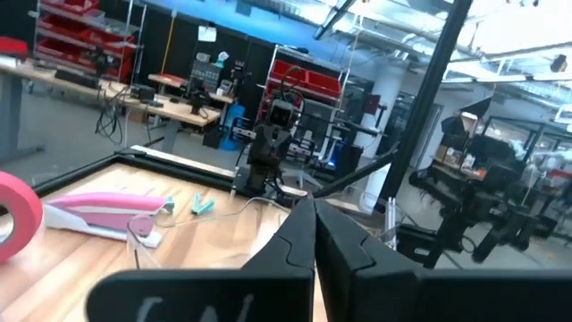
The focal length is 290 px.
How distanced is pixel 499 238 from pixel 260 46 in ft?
14.31

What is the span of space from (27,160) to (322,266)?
311.1cm

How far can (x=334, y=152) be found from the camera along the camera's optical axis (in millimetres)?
4196

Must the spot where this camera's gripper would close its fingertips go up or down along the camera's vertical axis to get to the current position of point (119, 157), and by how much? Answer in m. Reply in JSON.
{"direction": "up", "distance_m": 0.034}

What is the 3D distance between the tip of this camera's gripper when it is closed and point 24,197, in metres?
0.39

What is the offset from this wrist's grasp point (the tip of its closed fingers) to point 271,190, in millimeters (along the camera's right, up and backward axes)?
(-59, -58, -713)

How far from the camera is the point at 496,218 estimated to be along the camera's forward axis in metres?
0.68

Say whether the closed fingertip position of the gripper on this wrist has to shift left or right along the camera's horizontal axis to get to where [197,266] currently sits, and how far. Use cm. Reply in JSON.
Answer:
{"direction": "left", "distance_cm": 15.4}

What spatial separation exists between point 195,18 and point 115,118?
2715 millimetres

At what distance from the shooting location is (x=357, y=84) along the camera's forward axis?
4.49 metres

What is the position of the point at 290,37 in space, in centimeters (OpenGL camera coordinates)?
(3.9, 200.3, -456.4)

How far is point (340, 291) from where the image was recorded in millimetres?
69

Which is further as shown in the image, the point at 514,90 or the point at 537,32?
the point at 514,90

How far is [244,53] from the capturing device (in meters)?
4.45

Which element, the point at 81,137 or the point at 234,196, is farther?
the point at 81,137

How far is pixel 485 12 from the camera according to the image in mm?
4172

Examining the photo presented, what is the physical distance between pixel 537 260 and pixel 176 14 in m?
5.97

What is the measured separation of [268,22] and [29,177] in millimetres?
3667

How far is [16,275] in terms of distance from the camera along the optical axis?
1.125 ft

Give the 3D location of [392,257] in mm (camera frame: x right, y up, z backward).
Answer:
(23, -21, -63)

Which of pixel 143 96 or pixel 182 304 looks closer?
pixel 182 304

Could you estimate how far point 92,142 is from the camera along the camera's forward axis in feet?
10.20

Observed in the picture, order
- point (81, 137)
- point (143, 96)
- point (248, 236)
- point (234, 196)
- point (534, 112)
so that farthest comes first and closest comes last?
point (534, 112) > point (81, 137) > point (143, 96) > point (234, 196) > point (248, 236)

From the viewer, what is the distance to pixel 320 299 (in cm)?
47.0

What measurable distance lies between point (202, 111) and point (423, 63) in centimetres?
371.4

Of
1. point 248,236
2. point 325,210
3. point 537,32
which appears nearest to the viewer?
point 325,210

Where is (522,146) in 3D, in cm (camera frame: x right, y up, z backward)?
(377.8, 28.4, -462.2)
